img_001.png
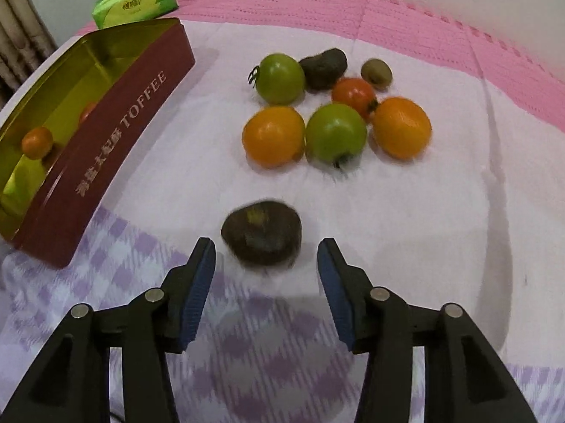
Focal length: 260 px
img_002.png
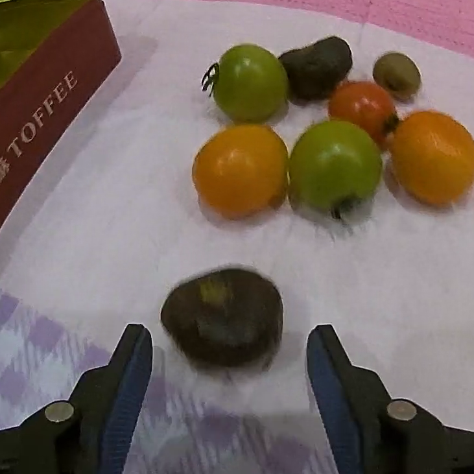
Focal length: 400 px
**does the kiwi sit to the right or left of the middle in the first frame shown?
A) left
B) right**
B

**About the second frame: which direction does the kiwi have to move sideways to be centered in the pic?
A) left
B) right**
A

